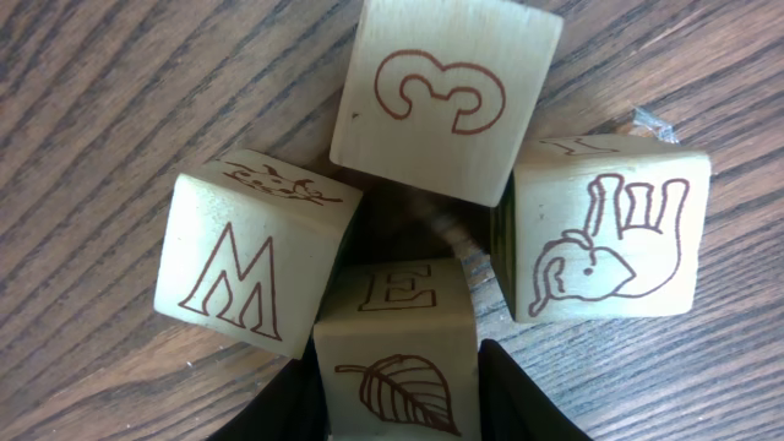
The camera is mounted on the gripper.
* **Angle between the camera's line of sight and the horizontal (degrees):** 72
